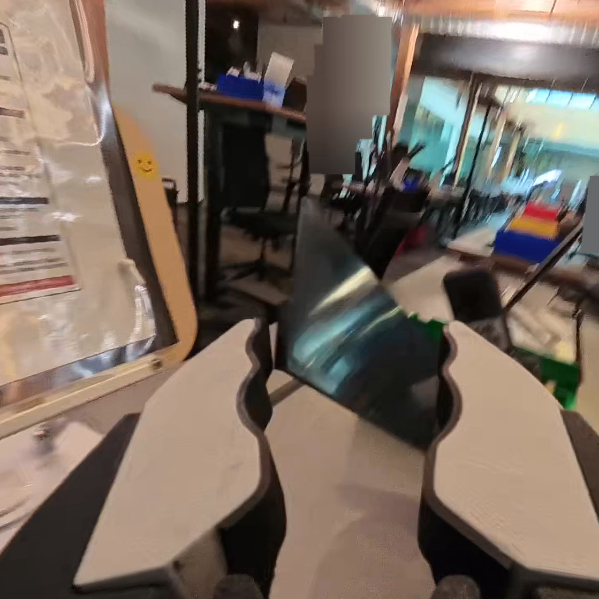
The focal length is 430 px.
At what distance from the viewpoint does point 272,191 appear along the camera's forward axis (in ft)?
16.211

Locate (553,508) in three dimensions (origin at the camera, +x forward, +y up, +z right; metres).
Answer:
(0.062, -0.034, 0.042)

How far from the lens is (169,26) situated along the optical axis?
5518 mm

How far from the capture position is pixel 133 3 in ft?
16.719

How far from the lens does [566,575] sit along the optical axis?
5.2 centimetres

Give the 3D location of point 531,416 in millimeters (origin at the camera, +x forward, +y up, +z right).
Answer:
(82, -25, 49)

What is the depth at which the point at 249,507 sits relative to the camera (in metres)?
0.068

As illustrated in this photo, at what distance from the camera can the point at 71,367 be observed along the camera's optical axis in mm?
350

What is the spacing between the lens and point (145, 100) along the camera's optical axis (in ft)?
17.868

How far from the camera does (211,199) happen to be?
272.4cm

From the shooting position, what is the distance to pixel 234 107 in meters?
2.451

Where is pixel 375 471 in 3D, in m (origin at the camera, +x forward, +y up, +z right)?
(0.481, -0.207, 0.093)
